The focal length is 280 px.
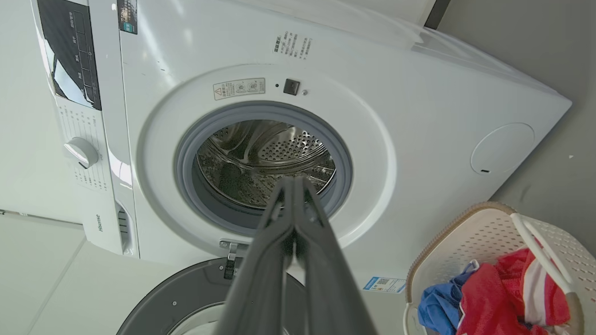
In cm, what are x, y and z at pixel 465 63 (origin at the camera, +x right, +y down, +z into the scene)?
(24.0, -15.0, 41.2)

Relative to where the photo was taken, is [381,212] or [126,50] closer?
[126,50]

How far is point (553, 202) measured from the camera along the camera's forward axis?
0.491 m

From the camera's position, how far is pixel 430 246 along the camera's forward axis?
21.47 inches

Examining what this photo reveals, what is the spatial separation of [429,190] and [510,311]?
0.765ft

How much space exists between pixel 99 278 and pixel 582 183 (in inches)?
57.59

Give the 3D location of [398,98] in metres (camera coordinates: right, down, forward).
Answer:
(0.150, -0.105, 0.433)

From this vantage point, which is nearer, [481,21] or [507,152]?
[507,152]

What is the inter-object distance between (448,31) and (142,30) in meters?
0.862

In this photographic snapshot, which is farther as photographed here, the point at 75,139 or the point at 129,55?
the point at 75,139

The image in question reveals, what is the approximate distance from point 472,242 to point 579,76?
341 mm

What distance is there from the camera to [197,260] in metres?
0.668

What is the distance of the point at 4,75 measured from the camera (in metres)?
0.947

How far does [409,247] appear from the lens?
66.8cm

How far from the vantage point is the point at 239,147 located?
0.944 m

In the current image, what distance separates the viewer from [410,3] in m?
0.891

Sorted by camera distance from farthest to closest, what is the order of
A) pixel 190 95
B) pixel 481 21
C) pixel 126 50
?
1. pixel 481 21
2. pixel 190 95
3. pixel 126 50

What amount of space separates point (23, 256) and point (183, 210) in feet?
3.491

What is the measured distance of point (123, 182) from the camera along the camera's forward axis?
520 mm

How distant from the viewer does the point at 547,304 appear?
42.2 cm

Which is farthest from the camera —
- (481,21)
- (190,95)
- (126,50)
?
(481,21)

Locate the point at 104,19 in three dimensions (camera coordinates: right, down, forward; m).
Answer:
(-0.247, -0.190, 0.350)

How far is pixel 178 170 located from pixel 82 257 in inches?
39.84
